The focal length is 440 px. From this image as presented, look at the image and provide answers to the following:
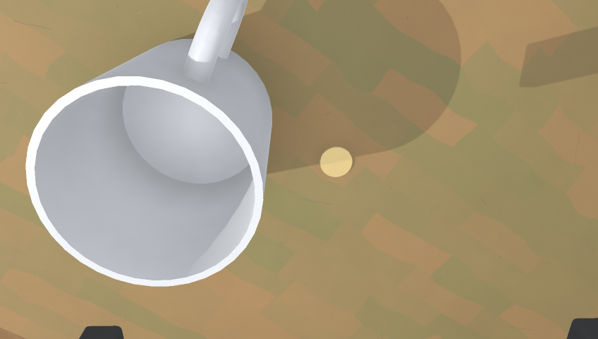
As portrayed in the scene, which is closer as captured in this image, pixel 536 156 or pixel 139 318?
pixel 536 156

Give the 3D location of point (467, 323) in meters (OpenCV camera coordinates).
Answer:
(0.118, 0.107, 0.306)

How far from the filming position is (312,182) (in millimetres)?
259

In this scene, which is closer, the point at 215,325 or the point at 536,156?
the point at 536,156

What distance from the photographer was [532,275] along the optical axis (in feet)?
0.95

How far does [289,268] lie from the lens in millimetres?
284

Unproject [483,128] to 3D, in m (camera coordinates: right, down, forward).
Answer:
(0.105, -0.023, 0.248)

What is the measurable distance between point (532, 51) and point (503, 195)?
85mm

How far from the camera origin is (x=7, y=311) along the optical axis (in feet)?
0.96

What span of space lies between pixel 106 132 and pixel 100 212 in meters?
0.04

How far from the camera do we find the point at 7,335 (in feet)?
4.80

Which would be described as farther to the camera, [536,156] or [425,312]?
[425,312]

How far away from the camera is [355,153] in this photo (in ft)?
0.83

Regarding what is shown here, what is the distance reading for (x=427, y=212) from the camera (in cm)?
26.9

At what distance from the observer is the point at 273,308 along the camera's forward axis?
0.30 metres

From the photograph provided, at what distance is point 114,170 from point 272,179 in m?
0.09

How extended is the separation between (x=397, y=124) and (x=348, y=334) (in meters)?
0.16
